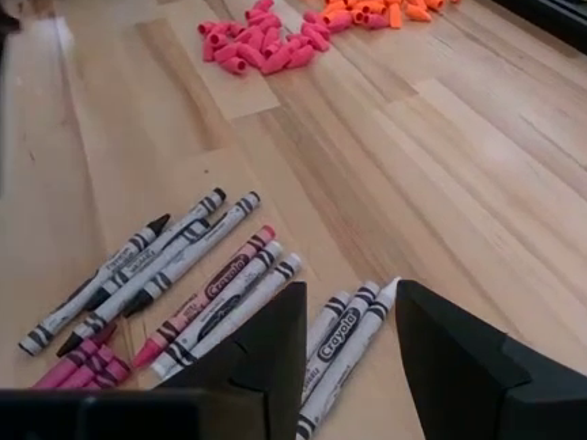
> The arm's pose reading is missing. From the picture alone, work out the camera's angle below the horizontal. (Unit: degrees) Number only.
49
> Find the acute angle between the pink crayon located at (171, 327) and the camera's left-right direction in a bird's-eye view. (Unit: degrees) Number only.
54
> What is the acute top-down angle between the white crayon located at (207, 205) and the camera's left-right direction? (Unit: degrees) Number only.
54
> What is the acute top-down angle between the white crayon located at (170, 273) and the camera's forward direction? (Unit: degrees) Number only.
36
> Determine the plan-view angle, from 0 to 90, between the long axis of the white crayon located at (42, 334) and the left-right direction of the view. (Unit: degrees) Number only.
60
